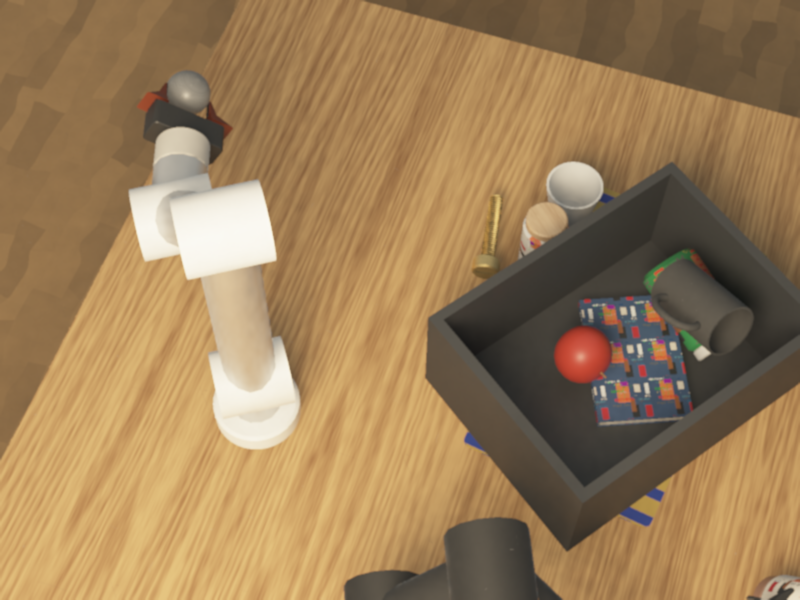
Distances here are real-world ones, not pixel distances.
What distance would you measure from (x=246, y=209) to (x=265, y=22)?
2.775ft

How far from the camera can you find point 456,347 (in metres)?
1.723

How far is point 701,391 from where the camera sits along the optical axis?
6.169ft

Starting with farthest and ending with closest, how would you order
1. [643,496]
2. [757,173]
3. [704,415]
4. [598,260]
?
[757,173], [598,260], [643,496], [704,415]

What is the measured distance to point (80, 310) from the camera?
194.2 cm

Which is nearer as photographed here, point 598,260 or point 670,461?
point 670,461

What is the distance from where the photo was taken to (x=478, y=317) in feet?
5.933

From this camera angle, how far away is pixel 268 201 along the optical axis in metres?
2.030

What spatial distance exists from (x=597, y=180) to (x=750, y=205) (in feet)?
0.793

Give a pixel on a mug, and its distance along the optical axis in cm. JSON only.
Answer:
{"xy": [700, 307], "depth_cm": 174.3}

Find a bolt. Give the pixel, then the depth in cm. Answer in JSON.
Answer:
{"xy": [487, 256], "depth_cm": 194.3}

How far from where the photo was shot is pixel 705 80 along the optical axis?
10.546 feet

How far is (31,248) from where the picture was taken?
9.803 ft

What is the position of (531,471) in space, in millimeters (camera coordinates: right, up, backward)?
(160, -209, -1721)

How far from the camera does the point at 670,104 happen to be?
2118 mm

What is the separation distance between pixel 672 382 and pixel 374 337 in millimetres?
404

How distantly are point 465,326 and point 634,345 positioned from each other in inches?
9.90

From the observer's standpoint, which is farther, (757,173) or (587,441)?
(757,173)

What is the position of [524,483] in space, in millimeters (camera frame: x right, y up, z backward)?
(156, -230, -1770)
